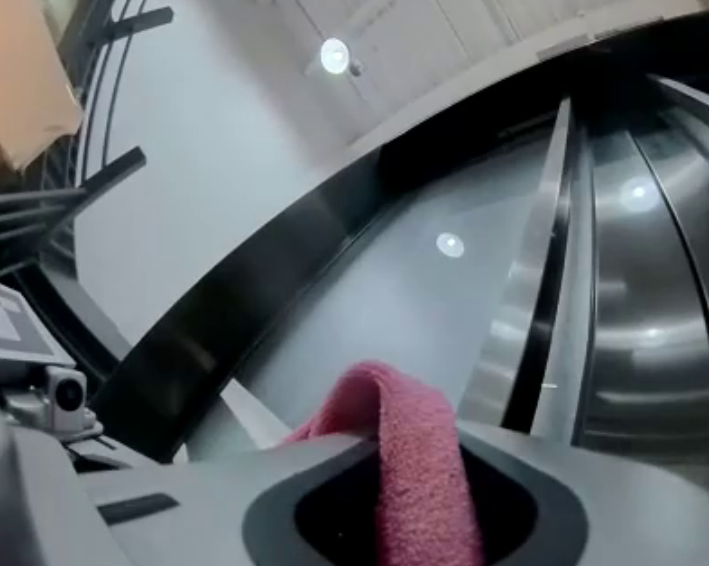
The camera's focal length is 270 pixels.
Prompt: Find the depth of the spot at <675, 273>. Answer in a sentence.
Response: The spot at <675, 273> has a depth from the camera of 12.8 centimetres.

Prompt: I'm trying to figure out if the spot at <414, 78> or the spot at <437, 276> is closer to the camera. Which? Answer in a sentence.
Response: Between the spot at <414, 78> and the spot at <437, 276>, the one closer to the camera is the spot at <437, 276>.

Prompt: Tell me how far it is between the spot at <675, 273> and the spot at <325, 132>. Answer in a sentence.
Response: Between the spot at <675, 273> and the spot at <325, 132>, the distance is 519.7 centimetres.

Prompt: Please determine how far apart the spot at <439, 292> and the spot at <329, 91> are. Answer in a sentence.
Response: Going straight from the spot at <439, 292> to the spot at <329, 91> covers 543.2 centimetres.

